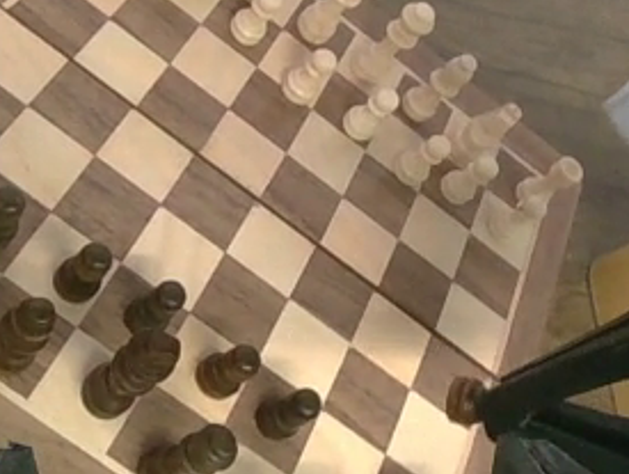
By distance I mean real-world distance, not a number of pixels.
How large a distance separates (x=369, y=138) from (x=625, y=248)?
158mm

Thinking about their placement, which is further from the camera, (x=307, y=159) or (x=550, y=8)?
(x=550, y=8)

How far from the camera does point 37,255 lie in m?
0.304

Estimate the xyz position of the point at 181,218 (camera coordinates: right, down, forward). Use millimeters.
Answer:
(-51, -7, 339)

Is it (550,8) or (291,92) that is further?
(550,8)

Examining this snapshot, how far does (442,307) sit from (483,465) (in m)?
0.065

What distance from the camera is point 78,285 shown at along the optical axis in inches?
11.67

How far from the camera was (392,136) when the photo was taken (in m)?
0.415

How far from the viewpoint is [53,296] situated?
0.302m

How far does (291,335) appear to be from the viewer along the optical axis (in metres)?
0.344

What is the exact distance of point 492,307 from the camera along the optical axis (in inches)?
15.86

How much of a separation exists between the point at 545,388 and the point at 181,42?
206mm

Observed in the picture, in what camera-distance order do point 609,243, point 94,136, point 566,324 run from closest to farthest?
point 94,136, point 566,324, point 609,243

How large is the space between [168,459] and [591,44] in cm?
41.7

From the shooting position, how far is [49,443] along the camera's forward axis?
28.3cm

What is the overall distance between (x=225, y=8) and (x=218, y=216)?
10.5 cm

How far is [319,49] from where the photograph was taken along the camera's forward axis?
1.360 feet

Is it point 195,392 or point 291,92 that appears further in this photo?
point 291,92

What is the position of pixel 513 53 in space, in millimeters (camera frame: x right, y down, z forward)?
(117, -109, 532)

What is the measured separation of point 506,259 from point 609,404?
86mm

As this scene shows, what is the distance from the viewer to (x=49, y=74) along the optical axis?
1.095 ft

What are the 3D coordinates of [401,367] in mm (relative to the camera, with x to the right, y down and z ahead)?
(34, 51, 365)

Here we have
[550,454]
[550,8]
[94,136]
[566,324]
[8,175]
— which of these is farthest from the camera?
[550,8]
